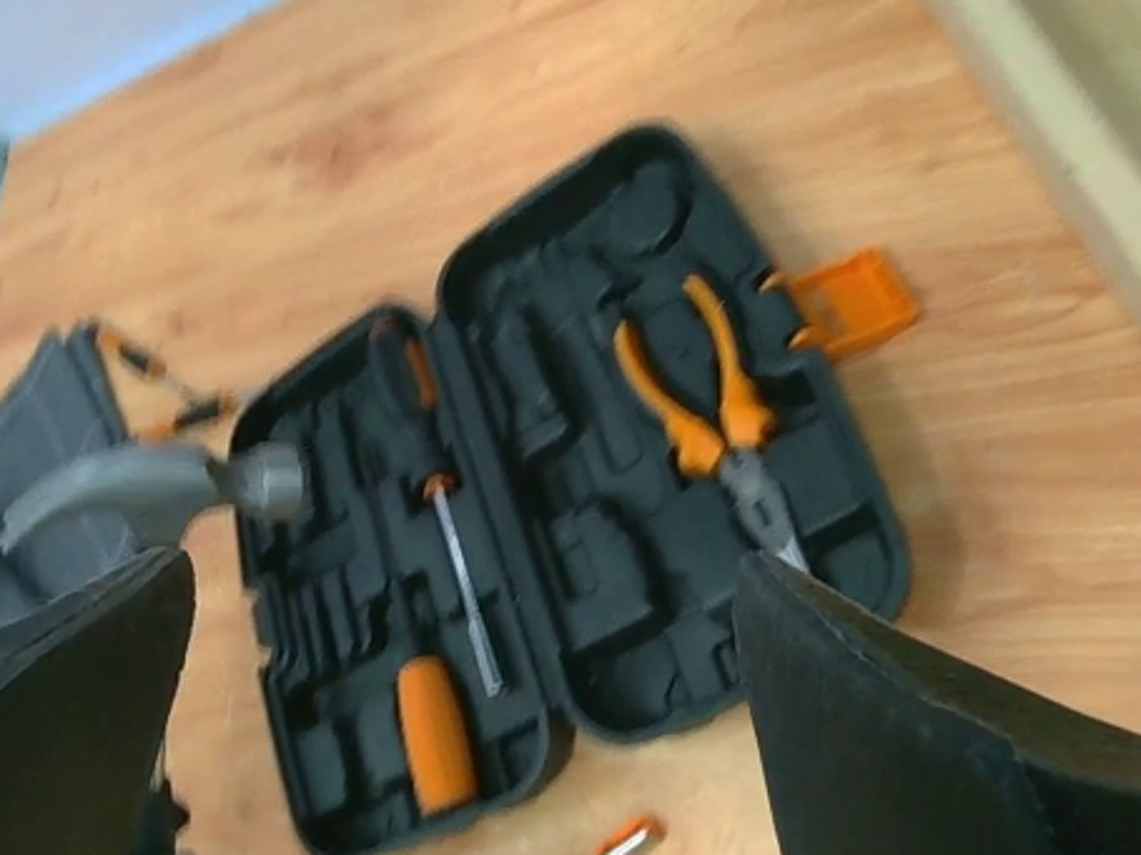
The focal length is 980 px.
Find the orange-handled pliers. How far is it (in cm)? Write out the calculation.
Pixel: (723, 455)
Edge pixels: (674, 455), (770, 412)
Size in the image = √((770 - 674)² + (455 - 412)²) = 105 px
Real size ≈ 4.1 cm
Distance = focal length · real size / size in the image = 980 · 4.1 / 105 = 38.3 cm
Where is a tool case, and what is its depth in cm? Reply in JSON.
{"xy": [600, 555], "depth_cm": 39.7}
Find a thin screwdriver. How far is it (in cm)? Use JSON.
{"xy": [404, 387], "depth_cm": 47.5}
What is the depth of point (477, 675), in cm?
42.7
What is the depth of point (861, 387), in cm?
38.3
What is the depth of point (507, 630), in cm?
42.2
